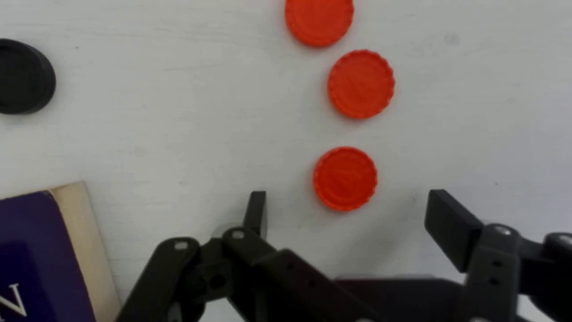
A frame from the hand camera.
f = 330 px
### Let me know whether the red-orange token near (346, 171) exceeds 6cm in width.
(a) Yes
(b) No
b

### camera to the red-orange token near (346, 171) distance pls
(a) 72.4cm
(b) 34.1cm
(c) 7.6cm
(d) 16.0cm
d

